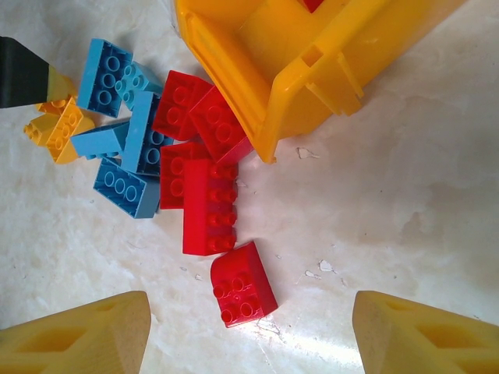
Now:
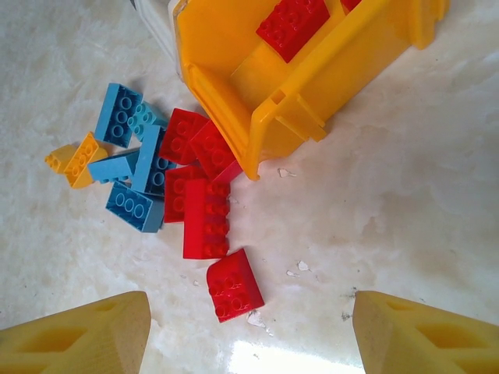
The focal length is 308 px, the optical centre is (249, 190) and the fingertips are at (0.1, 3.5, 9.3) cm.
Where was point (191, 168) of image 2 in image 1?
[191, 145]
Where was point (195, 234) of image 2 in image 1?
[197, 226]
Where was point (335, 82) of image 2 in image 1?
[386, 36]
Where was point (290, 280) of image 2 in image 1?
[309, 282]
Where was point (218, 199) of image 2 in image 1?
[224, 183]
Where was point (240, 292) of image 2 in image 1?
[250, 295]
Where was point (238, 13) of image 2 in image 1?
out of view
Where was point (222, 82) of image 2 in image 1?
[229, 38]
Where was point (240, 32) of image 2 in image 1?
out of view
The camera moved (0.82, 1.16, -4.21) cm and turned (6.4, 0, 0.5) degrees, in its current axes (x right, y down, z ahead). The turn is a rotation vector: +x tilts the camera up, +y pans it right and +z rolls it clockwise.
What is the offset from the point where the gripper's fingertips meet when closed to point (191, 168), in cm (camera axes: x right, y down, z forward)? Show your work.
In image 1: (191, 145)
Lens distortion: small
With the camera's turn undone = (191, 145) rotated by (-6.4, 0, -0.5) degrees = (191, 180)
Disparity in y = 180 - 168 = 12 px
Pixels from centre = 180 - 190 = -10 px
Depth = (focal length · move down - pixels from centre · move ahead) / disparity = (308 · 1.16 - (-10) · (-4.21)) / 12 = (357.28 - 42.1) / 12 = 315.18 / 12 = 26.3 cm
Right of the camera = (x - centre x) · depth / focal length = (191 - 249) · 26.3 / 308 = -5.0 cm
Down from the camera = (y - centre y) · depth / focal length = (168 - 190) · 26.3 / 308 = -1.9 cm
From the fingertips = (right, down, depth) - fingertips = (-5.0, -1.9, 26.3) - (0.1, 3.5, 9.3) = (-5.1, -5.4, 17.0) cm
Between the fingers? no
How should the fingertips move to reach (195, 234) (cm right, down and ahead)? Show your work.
In image 1: (197, 226)
Lens distortion: small
With the camera's turn undone = (197, 226) rotated by (-6.4, 0, -0.5) degrees = (196, 262)
Disparity in y = 262 - 234 = 28 px
Pixels from centre = 262 - 190 = 72 px
Depth = (focal length · move down - pixels from centre · move ahead) / disparity = (308 · 1.16 - 72 · (-4.21)) / 28 = (357.28 - (-303.12)) / 28 = 660.4 / 28 = 23.6 cm
Right of the camera = (x - centre x) · depth / focal length = (195 - 249) · 23.6 / 308 = -4.1 cm
Down from the camera = (y - centre y) · depth / focal length = (234 - 190) · 23.6 / 308 = 3.4 cm
From the fingertips = (right, down, depth) - fingertips = (-4.1, 3.4, 23.6) - (0.1, 3.5, 9.3) = (-4.2, -0.1, 14.3) cm
Between the fingers? no
